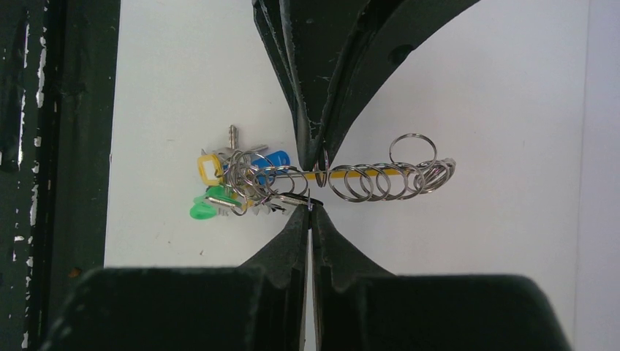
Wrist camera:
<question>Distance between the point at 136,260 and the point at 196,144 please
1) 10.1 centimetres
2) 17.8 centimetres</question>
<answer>1)</answer>
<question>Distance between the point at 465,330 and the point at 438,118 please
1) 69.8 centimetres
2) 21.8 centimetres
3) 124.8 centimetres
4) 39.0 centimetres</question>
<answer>4)</answer>
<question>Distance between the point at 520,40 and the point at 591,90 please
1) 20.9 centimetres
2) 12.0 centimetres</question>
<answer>1)</answer>
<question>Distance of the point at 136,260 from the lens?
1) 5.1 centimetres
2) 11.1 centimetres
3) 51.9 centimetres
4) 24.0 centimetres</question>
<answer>4)</answer>
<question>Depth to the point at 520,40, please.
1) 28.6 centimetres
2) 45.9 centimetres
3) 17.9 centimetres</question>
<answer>2)</answer>
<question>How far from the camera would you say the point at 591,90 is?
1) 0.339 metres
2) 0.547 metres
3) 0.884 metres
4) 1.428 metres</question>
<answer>2)</answer>
